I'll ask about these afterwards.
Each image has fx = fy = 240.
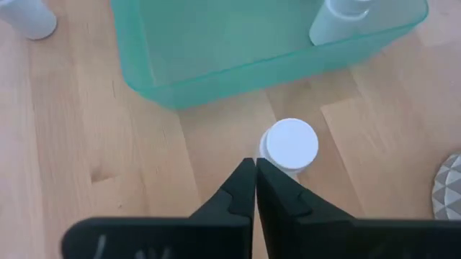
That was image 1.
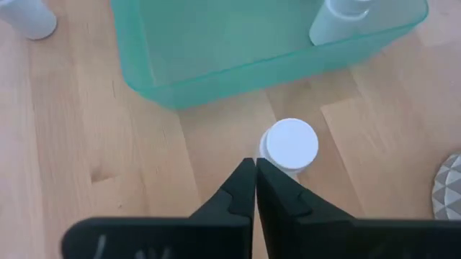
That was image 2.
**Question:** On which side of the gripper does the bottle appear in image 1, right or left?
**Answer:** right

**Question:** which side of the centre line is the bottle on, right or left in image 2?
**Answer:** right

